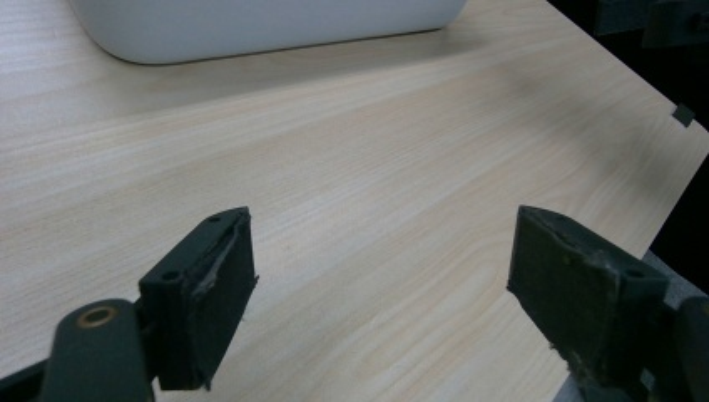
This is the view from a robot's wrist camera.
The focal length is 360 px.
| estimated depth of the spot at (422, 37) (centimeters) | 32.0 |
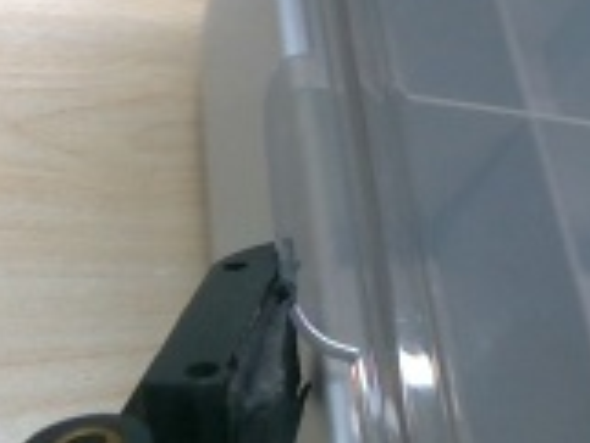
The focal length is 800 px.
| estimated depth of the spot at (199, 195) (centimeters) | 20.0 |
